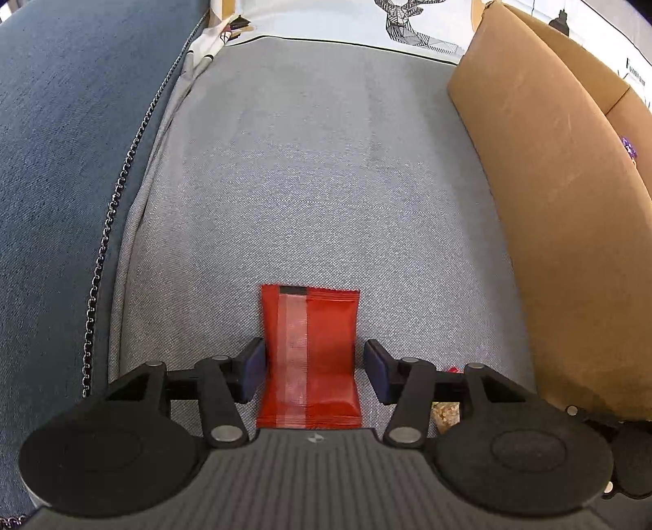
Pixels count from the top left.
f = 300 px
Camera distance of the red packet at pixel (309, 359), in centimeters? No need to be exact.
Around 14 centimeters.
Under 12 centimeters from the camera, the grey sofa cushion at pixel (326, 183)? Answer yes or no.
No.
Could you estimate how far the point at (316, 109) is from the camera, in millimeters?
Around 233 millimeters.
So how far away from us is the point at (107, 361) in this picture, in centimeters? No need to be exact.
Around 14 centimeters.
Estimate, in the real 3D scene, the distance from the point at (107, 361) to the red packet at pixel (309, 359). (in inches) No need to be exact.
Around 5 inches.
